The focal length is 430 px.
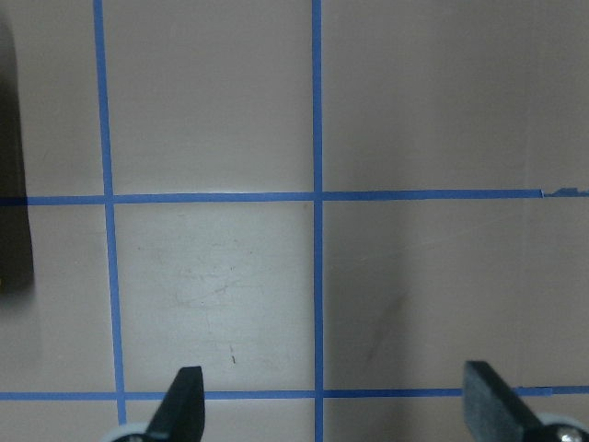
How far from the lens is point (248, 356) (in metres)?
0.506

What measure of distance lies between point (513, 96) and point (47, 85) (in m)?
0.518

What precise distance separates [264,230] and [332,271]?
9.2 centimetres

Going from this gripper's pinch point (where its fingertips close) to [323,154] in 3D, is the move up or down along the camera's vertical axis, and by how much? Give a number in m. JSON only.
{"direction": "up", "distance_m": 0.133}

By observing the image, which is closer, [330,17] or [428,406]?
[330,17]

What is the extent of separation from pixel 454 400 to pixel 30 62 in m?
0.623

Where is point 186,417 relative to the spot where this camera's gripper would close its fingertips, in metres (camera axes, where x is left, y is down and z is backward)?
(0.044, -0.001, 0.037)

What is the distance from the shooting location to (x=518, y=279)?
494 mm

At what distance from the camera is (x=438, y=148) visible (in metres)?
0.477

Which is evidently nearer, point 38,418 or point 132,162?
point 132,162

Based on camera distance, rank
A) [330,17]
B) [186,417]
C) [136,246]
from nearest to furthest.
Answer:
[186,417]
[330,17]
[136,246]

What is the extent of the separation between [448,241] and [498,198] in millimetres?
74

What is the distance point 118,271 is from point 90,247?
4.2 centimetres

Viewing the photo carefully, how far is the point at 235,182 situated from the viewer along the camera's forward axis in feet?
1.585

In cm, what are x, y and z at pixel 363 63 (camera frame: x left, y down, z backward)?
(-7.2, -17.1, -46.7)

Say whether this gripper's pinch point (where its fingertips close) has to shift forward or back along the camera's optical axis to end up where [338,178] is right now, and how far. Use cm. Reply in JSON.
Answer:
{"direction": "forward", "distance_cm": 32.1}

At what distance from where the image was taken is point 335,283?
0.496 metres

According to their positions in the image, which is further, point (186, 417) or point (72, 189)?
point (72, 189)

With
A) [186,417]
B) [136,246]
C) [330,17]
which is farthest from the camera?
[136,246]

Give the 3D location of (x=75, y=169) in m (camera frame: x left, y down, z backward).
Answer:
(0.253, -0.057, -0.482)

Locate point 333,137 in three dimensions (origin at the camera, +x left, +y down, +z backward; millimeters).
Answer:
(-39, -92, -477)

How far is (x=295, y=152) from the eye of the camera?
479 mm

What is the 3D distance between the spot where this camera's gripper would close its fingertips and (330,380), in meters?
0.374

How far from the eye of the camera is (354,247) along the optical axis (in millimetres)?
491

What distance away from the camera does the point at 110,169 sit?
1.581 feet

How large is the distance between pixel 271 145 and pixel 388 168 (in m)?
0.134

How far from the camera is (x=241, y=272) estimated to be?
1.623 ft
